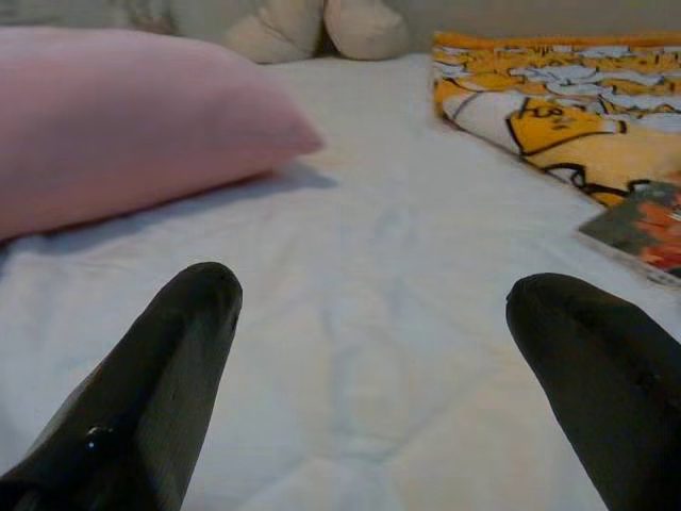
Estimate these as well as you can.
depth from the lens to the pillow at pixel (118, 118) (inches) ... 13.6
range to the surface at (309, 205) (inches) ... 16.8
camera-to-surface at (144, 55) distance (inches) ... 14.3
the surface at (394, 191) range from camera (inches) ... 17.9
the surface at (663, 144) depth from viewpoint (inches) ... 17.2
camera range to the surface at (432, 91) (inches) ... 32.6
